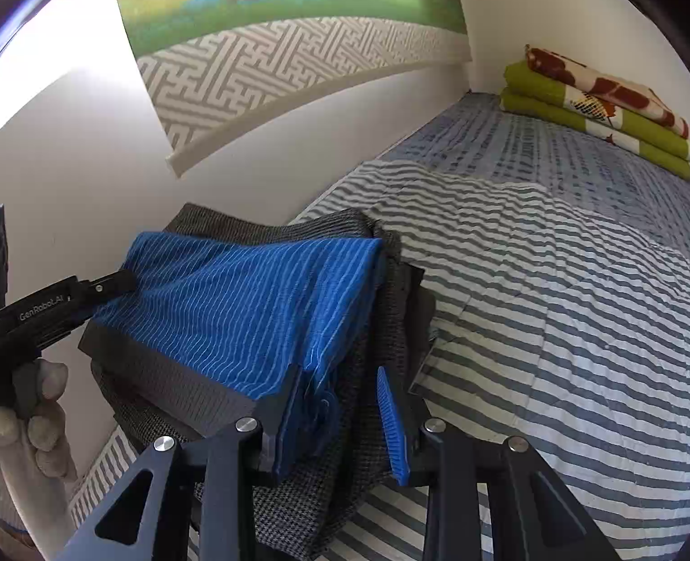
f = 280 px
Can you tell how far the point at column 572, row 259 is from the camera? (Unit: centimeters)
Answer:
30.0 centimeters
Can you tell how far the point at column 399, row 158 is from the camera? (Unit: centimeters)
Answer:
63.0 centimeters
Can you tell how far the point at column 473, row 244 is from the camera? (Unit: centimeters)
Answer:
36.6 centimeters
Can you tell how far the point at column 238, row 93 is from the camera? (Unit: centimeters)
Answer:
28.4 centimeters
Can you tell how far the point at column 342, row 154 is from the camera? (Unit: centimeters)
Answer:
55.1 centimeters
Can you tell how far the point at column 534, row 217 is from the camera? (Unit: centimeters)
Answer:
37.4 centimeters
